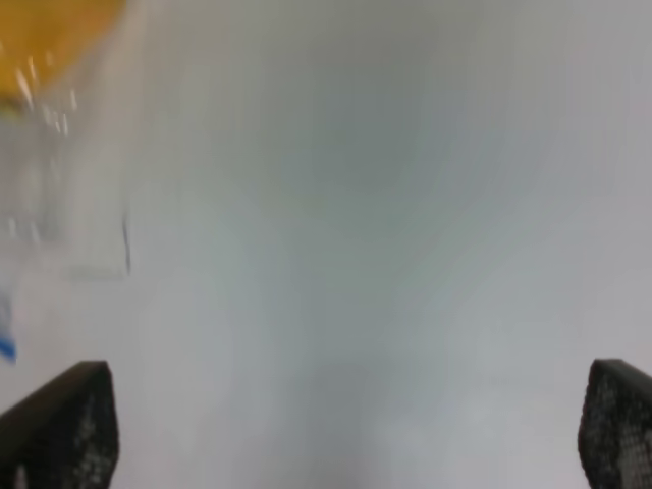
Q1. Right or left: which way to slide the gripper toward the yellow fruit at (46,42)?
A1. Left.

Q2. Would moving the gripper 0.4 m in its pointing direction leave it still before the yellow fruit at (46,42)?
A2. No.

